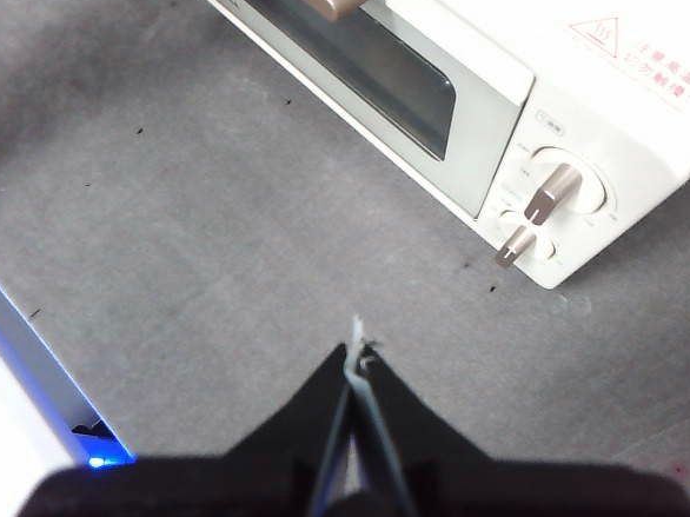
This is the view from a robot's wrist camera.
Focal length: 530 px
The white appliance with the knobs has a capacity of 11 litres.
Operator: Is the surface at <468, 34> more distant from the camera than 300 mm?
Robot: no
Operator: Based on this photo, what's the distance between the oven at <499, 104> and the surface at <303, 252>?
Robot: I get 198 mm.
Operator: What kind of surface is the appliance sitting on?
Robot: A plain grey surface with small dark specks
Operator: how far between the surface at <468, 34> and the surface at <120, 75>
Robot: That's roughly 334 mm.
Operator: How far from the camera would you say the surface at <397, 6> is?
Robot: 224 mm or so.
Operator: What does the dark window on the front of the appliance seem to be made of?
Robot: It seems to be made of glass.
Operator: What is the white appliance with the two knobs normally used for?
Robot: Toasting or baking food
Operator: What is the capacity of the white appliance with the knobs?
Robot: 11 litres
